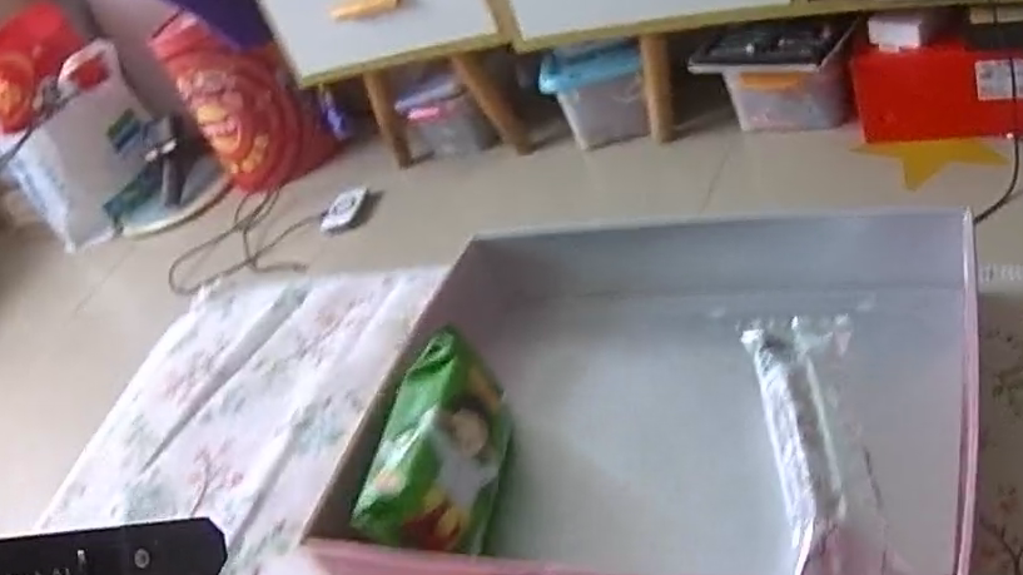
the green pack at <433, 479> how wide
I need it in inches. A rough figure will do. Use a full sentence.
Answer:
A gripper closing on the green pack at <433, 479> needs an opening of about 2 in.
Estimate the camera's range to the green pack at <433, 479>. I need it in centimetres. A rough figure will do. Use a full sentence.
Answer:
The green pack at <433, 479> appears at a camera distance of 35 cm.
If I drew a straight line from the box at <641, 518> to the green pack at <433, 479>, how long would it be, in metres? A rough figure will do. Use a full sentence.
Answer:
Measured in 3D, the distance from the box at <641, 518> to the green pack at <433, 479> is 0.08 m.
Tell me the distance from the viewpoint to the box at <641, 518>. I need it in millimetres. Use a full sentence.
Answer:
The z-distance from the camera to the box at <641, 518> is 370 mm.
